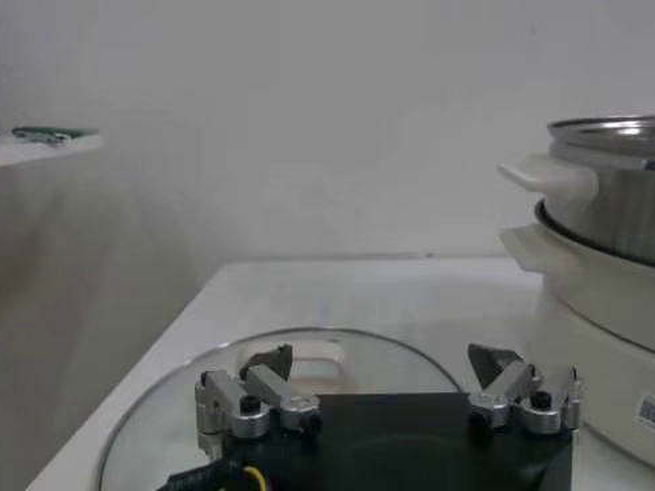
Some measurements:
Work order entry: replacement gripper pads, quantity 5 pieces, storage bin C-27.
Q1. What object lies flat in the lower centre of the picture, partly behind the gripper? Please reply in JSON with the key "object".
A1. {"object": "round glass lid"}

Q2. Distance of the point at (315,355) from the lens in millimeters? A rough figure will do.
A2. 326

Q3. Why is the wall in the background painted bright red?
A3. The wall in the background is not bright red; it is a plain whitish grey.

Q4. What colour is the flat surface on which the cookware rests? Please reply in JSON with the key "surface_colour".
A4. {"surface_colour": "white"}

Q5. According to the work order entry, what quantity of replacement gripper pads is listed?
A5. The work order entry lists a quantity of 5 pieces.

